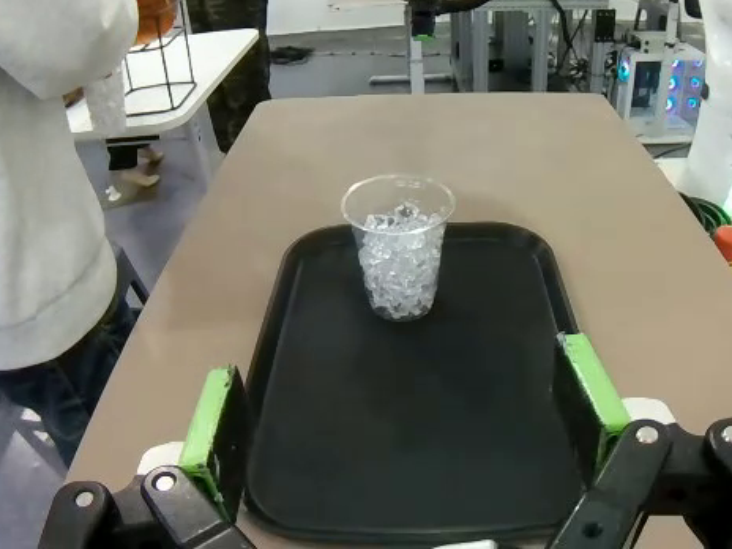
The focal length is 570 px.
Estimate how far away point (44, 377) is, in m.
0.521
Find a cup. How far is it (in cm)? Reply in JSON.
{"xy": [412, 210], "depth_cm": 48.5}
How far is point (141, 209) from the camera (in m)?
2.311
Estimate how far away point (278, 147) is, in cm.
78.4
